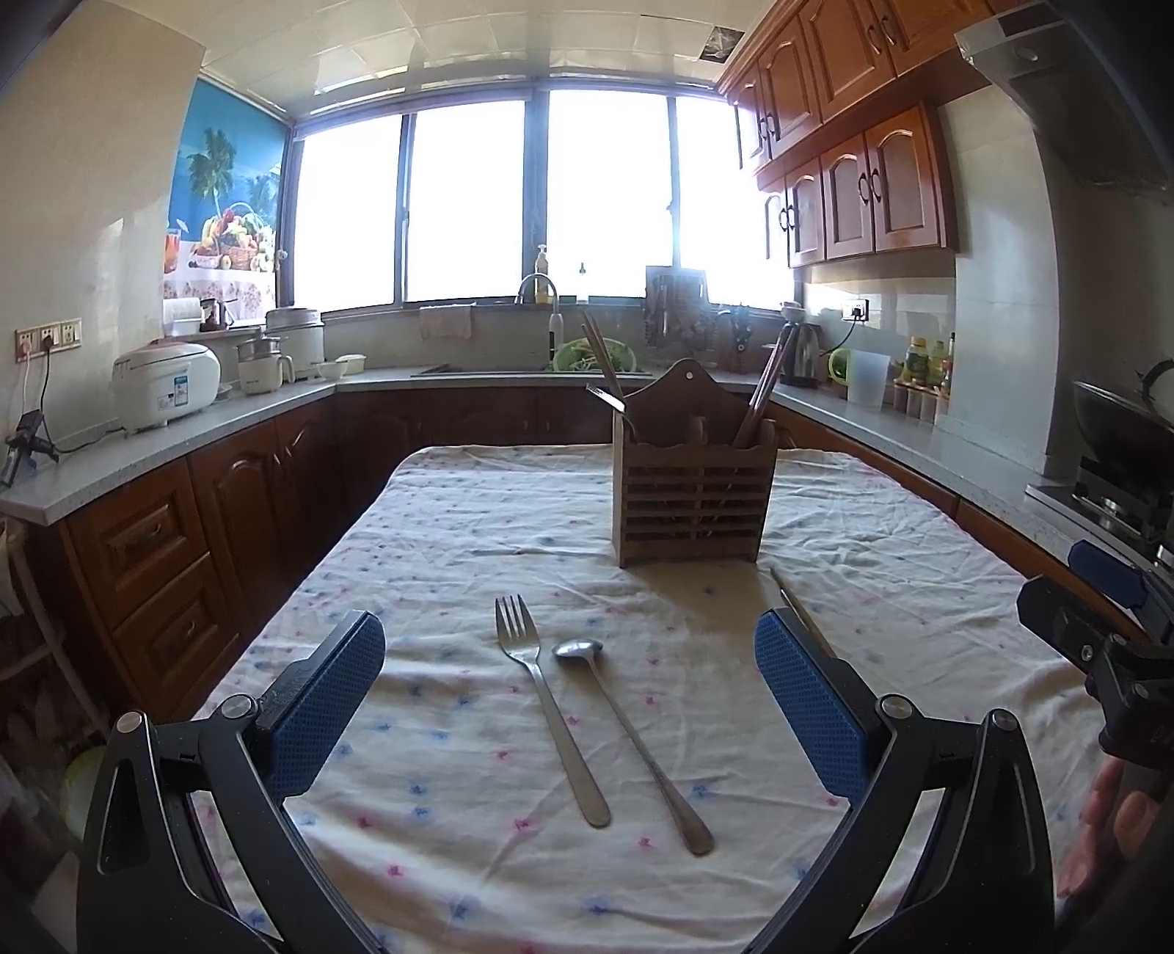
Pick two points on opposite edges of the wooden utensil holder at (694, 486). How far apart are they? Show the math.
Actual span ~ 19.3 cm
Edge pixels: (679, 360), (693, 561)
Span in pixels = sqrt((693 - 679)**2 + (561 - 360)**2) = 201 px
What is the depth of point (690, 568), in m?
0.406
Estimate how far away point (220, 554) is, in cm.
84.0
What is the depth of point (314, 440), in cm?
129.4
